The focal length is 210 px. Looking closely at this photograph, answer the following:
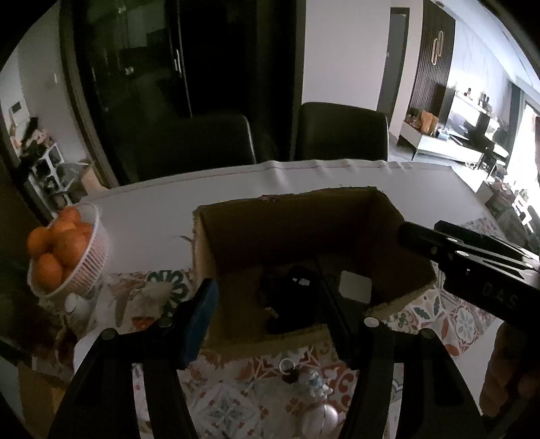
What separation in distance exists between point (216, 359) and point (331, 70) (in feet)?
4.775

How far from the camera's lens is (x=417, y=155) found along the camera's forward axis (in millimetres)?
2021

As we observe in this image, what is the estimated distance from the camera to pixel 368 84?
1.045 meters

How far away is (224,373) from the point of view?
231 mm

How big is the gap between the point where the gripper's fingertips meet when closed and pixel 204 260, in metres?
0.098

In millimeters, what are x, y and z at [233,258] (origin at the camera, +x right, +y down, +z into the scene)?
(-49, 42, 294)

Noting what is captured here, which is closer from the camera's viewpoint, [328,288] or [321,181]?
[328,288]

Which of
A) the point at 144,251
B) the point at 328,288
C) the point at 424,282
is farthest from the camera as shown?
the point at 144,251

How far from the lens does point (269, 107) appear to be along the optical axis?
51.64 inches

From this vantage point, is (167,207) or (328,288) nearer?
(328,288)

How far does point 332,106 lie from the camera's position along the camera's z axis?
62.7 cm

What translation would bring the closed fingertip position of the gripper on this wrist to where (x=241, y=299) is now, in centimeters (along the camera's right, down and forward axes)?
(-3.8, 6.9, 16.6)

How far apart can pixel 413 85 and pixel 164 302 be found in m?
3.006

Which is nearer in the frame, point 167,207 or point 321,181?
point 167,207

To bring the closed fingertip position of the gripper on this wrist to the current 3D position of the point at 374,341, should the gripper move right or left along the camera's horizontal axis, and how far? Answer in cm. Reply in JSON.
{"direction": "right", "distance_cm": 3.7}

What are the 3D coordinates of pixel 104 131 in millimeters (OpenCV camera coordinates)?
(-1225, -733, 1064)

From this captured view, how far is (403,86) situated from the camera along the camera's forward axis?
5.783 ft

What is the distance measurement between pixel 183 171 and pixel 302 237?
0.438m

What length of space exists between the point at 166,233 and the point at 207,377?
11.08 inches

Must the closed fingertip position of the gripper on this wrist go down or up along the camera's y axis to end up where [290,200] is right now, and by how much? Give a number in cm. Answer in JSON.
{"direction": "up", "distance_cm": 6.7}

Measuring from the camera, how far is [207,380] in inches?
8.77

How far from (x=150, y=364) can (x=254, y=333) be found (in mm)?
239

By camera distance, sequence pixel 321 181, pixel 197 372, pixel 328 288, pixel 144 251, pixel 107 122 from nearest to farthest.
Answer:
1. pixel 328 288
2. pixel 197 372
3. pixel 144 251
4. pixel 321 181
5. pixel 107 122

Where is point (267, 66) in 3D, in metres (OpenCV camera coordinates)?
(-0.002, -1.082, 1.065)

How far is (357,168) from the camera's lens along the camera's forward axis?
1.754 ft

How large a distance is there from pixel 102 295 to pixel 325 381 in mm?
323

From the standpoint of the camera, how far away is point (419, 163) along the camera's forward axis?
0.588 meters
